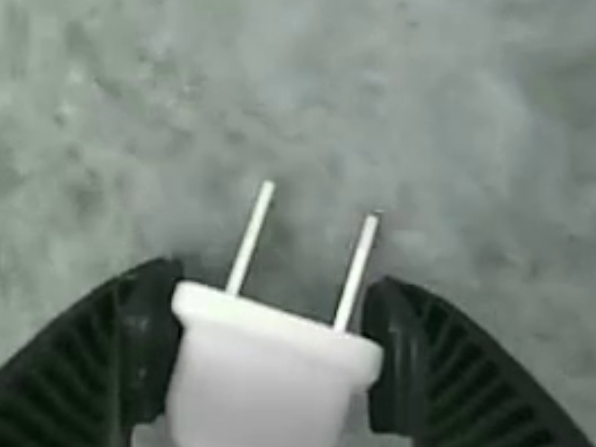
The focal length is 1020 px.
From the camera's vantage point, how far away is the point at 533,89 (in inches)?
5.10

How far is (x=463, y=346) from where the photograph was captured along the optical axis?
115mm

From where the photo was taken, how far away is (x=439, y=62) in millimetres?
126

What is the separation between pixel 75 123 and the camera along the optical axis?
12.1 centimetres

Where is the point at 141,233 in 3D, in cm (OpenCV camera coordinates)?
(-1.9, 0.1, 12.7)

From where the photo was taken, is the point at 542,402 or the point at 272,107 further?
the point at 272,107

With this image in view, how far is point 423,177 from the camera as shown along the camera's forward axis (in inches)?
5.17

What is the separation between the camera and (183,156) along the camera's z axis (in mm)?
125

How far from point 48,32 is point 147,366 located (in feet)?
0.13

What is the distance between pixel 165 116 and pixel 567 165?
0.05 meters

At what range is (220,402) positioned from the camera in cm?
11.8

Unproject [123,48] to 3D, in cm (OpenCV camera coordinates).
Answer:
(-2.1, -2.1, 11.9)

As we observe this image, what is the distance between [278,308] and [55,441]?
4.3 cm

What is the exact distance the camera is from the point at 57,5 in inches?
4.56

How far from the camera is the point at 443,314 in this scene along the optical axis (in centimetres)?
12.4

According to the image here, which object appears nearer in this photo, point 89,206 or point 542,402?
point 542,402

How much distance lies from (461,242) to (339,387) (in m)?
0.03

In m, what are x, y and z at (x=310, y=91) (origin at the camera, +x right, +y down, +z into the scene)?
(0.002, -0.016, 0.125)

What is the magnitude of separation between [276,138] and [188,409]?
0.03m

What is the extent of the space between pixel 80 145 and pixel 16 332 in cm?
2.5
